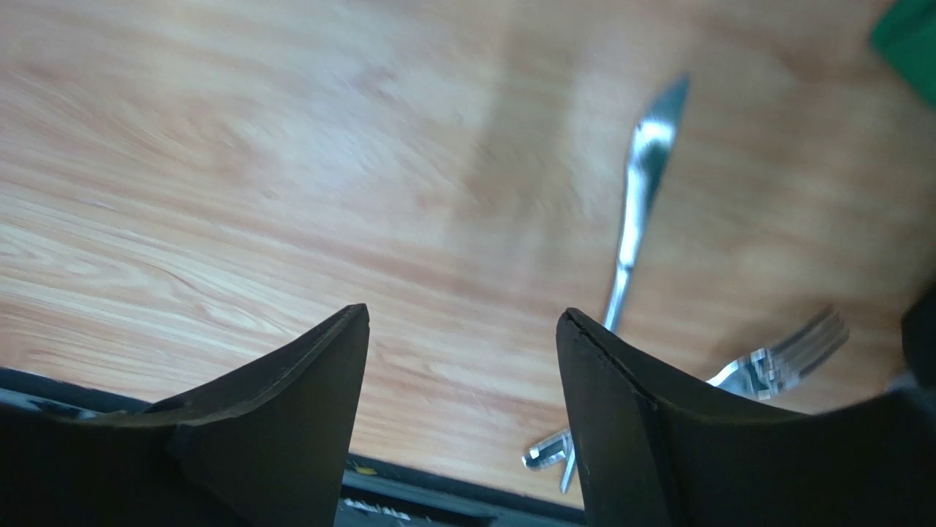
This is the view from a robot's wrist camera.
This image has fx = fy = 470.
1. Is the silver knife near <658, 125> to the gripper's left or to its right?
To reach the silver knife near <658, 125>, the hand has to go right.
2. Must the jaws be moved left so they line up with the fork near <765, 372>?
No.
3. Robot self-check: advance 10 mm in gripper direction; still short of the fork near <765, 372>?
Yes.
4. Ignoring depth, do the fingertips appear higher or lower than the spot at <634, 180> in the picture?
In the picture, the fingertips appear lower than the spot at <634, 180>.
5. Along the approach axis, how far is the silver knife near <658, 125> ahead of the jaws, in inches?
Along the gripper's pointing direction, the silver knife near <658, 125> lies ahead of the fingertips by 3.0 in.
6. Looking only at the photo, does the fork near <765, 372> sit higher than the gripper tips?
No.
